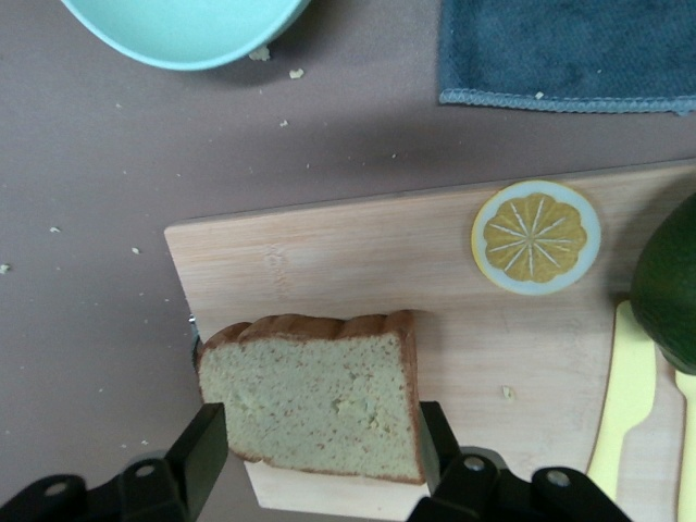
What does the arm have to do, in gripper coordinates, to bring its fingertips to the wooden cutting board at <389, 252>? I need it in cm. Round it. Shift 3 cm to the right, 6 cm up and 7 cm forward.
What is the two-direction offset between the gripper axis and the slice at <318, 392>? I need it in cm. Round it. The in-plane displacement from the gripper axis to the slice at <318, 392> amounts to 1 cm to the left and 3 cm down.
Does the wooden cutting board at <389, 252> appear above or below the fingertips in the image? The wooden cutting board at <389, 252> appears above the fingertips in the image.
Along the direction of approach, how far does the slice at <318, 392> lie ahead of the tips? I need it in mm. About 88 mm, forward only.
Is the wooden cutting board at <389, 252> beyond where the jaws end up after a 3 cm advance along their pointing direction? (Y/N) Y
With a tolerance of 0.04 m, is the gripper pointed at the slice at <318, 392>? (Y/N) Y
